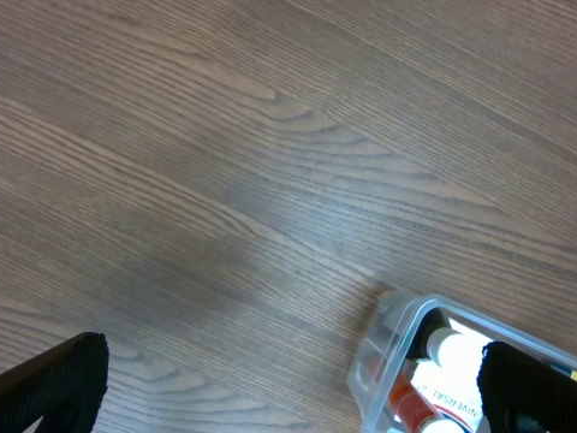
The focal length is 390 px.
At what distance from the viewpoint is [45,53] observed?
0.360 m

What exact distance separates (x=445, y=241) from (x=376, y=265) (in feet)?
0.256

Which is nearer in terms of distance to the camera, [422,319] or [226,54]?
[422,319]

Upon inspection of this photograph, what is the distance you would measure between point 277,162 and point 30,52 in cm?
24.8

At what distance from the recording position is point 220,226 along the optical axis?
37.7cm

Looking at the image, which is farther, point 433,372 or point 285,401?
point 285,401

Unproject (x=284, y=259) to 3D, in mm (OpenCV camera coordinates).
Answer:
(-4, 42, 384)

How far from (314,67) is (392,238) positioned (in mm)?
189

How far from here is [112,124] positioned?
0.366 meters

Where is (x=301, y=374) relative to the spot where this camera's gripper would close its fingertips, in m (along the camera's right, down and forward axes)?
(0.012, 0.123, 0.291)

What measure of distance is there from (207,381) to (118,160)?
0.227 m

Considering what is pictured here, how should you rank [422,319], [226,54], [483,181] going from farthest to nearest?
[483,181]
[226,54]
[422,319]

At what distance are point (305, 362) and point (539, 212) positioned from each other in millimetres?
296

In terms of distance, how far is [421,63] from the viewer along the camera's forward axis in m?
0.402

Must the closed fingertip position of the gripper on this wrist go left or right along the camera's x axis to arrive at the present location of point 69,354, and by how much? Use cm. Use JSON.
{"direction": "left", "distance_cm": 4.5}

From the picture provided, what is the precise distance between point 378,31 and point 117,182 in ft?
0.977

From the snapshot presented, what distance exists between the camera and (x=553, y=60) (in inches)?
16.52

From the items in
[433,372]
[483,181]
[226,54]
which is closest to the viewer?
[433,372]

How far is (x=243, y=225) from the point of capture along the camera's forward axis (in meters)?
0.380

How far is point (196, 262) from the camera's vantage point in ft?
1.228

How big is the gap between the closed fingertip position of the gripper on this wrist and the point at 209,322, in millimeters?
299

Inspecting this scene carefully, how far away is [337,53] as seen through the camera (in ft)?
1.284

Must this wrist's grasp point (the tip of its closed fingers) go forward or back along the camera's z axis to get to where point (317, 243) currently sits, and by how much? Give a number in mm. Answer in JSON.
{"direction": "forward", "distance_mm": 293}

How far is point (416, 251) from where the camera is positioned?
400 millimetres

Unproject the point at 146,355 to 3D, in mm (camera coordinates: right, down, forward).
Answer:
(-135, 131, 369)

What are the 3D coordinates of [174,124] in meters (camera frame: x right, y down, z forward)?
(-0.108, -0.087, 0.373)

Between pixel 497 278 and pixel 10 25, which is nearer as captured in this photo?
pixel 10 25
